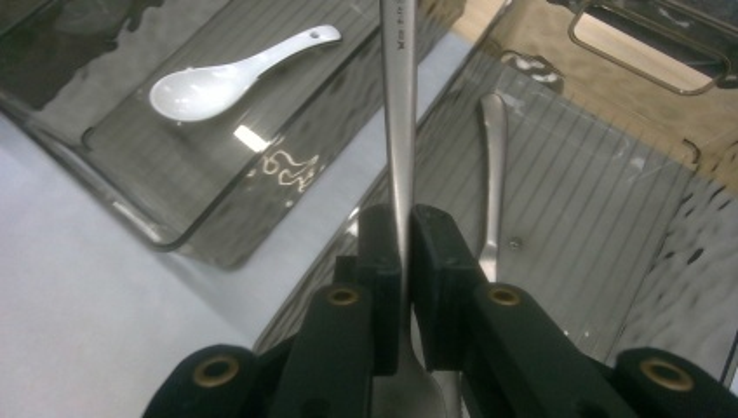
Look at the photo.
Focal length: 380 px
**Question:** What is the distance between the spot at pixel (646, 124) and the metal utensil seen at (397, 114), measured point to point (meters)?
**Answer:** 0.240 m

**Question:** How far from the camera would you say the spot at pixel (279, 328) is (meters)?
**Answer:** 0.146 m

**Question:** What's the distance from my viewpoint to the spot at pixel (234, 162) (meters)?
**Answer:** 0.250 m

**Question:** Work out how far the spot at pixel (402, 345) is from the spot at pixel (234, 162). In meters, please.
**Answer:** 0.199 m

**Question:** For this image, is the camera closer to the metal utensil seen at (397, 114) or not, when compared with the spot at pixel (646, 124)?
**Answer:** yes

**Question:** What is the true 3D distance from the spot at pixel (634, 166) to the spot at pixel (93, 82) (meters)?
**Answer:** 0.355 m

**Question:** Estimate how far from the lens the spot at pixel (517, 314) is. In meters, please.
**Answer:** 0.064 m

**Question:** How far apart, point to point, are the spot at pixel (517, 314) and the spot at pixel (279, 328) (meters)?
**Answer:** 0.105 m

